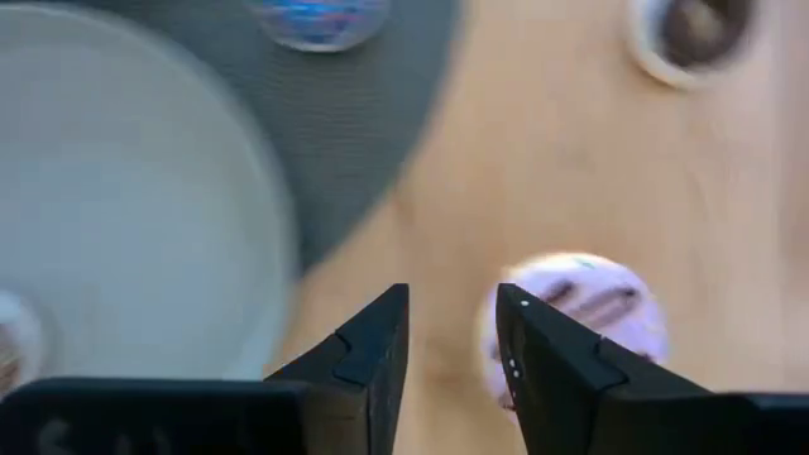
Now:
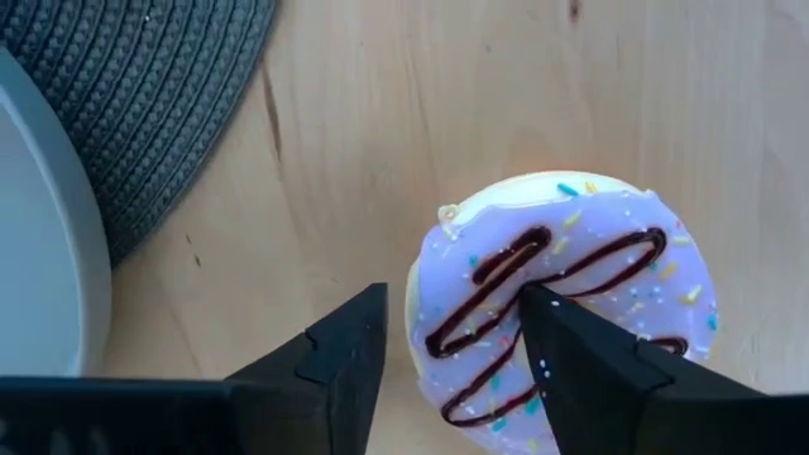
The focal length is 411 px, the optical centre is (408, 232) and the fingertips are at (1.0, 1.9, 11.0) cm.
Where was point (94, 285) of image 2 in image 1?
[291, 296]
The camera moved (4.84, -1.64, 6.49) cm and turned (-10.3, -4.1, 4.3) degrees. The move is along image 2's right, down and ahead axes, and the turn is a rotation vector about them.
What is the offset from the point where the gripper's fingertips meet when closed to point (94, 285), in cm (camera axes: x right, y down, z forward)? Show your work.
In image 1: (291, 296)
Lens distortion: small
Corrected for the turn = (291, 296) rotated by (10.3, 4.1, -4.3) degrees = (326, 228)
Parallax in x = 326 - 94 = 232 px
Pixels from centre = 326 - 408 = -82 px
Depth = (focal length · move right - pixels from centre · move ahead) / parallax = (411 · 4.84 - (-82) · 6.49) / 232 = (1989.24 - (-532.18)) / 232 = 2521.42 / 232 = 10.9 cm
Right of the camera ≈ -8.5 cm
Down from the camera ≈ 1.4 cm
From the fingertips = (right, down, depth) - fingertips = (-8.5, 1.4, 10.9) - (1.0, 1.9, 11.0) = (-9.5, -0.5, -0.1) cm
Would closing now pinch that exact spot? no
